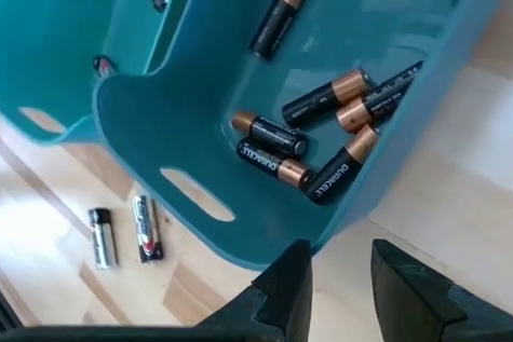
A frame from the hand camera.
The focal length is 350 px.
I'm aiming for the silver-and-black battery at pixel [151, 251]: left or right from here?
left

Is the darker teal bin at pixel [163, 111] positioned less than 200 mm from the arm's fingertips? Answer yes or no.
yes

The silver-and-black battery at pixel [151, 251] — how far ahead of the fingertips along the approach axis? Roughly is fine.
approx. 13 cm

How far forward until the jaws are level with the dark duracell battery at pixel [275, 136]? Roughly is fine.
approx. 10 cm

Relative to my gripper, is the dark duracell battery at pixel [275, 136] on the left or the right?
left

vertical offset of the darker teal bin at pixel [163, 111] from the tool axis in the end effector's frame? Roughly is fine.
3 cm up

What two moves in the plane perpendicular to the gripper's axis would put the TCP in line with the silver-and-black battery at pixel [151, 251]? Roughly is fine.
12 cm left, 7 cm down

